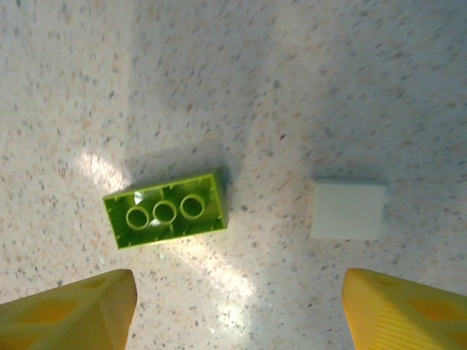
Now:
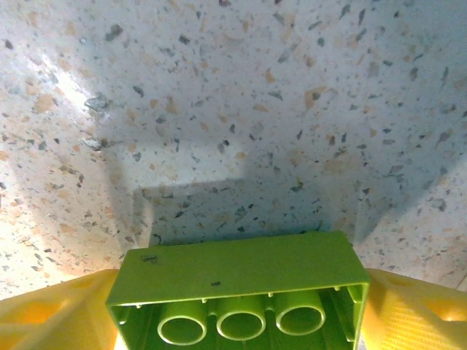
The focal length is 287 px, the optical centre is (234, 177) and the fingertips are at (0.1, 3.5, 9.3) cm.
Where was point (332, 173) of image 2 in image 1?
[208, 141]
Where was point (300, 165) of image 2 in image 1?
[192, 139]
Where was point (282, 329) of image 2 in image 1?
[183, 214]
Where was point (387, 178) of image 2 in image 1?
[234, 141]
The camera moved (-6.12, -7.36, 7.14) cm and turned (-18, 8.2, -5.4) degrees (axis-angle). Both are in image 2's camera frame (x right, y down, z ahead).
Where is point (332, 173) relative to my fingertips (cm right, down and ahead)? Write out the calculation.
In image 1: (208, 141)
Lens distortion: small
With the camera's turn undone = (208, 141) rotated by (18, -8.2, 5.4) degrees = (169, 35)
Shift in x = 169 - 332 = -163 px
Pixels from centre = 169 - 234 = -65 px
Depth = (focal length * move right - pixels from centre * move ahead) / shift = (287 * (-6.12) - (-65) * 7.14) / (-163) = (-1756.44 - (-464.1)) / (-163) = -1292.34 / (-163) = 7.9 cm
Right of the camera = (x - centre x) * depth / focal length = (332 - 234) * 7.9 / 287 = 2.7 cm
Down from the camera = (y - centre y) * depth / focal length = (173 - 177) * 7.9 / 287 = -0.1 cm
Offset = (right, down, depth) - fingertips = (2.7, -0.1, 7.9) - (0.1, 3.5, 9.3) = (2.6, -3.6, -1.4) cm
Would the fingertips close on that exact spot? no
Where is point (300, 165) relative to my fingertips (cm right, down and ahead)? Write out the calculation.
In image 1: (192, 139)
Lens distortion: small
With the camera's turn undone = (192, 139) rotated by (18, -8.2, 5.4) degrees = (151, 30)
Shift in x = 151 - 300 = -149 px
Pixels from centre = 151 - 234 = -83 px
Depth = (focal length * move right - pixels from centre * move ahead) / shift = (287 * (-6.12) - (-83) * 7.14) / (-149) = (-1756.44 - (-592.62)) / (-149) = -1163.82 / (-149) = 7.8 cm
Right of the camera = (x - centre x) * depth / focal length = (300 - 234) * 7.8 / 287 = 1.8 cm
Down from the camera = (y - centre y) * depth / focal length = (165 - 177) * 7.8 / 287 = -0.3 cm
Offset = (right, down, depth) - fingertips = (1.8, -0.3, 7.8) - (0.1, 3.5, 9.3) = (1.7, -3.8, -1.5) cm
Would the fingertips close on that exact spot? no
